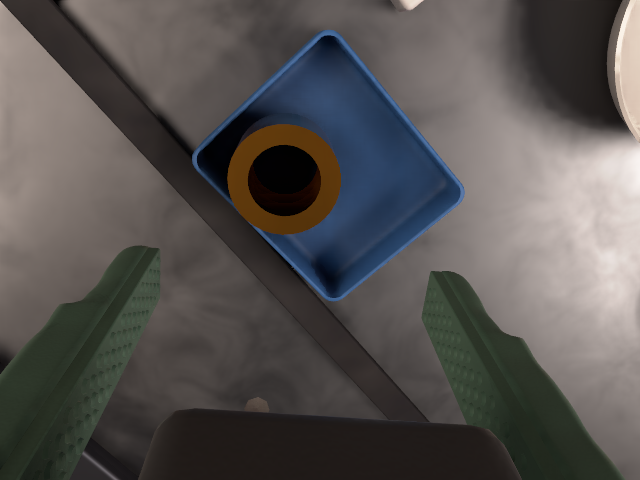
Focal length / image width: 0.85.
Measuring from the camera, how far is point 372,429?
0.05 m

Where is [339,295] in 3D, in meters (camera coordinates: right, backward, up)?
(0.013, -0.381, -0.038)

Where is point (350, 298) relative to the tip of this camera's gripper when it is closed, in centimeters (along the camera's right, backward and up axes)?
(3.1, -25.2, -3.1)

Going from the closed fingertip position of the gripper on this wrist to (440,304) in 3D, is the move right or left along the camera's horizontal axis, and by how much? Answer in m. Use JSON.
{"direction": "right", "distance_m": 0.041}

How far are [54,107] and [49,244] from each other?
98 mm

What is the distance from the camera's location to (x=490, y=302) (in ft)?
1.40

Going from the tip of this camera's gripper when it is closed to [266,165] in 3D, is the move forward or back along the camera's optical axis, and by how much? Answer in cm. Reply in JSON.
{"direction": "forward", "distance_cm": 21.0}

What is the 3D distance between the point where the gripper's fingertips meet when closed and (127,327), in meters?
0.05

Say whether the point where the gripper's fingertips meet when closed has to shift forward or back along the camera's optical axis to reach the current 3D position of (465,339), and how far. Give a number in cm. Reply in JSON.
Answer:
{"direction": "back", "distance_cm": 3.5}

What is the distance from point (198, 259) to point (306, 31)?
17.5 cm

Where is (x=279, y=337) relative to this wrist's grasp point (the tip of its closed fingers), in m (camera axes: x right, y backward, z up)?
(-0.024, -0.260, -0.062)

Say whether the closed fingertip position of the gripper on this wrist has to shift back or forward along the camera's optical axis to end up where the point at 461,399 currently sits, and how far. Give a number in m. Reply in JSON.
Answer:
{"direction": "back", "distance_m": 0.036}

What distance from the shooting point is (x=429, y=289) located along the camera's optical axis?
165 millimetres

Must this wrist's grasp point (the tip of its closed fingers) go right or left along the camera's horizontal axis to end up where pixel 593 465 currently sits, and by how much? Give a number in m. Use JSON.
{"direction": "right", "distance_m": 0.054}

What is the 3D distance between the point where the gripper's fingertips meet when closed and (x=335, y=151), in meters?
0.22

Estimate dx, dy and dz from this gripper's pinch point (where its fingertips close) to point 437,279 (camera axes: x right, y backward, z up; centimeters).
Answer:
(4.2, 0.6, 0.2)

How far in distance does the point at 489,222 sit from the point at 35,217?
0.32m

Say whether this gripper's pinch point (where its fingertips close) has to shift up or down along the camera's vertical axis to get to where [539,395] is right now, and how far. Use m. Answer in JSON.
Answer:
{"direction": "down", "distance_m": 0.018}

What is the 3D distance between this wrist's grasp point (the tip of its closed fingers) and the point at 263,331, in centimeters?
26.7

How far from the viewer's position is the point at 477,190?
39.5cm
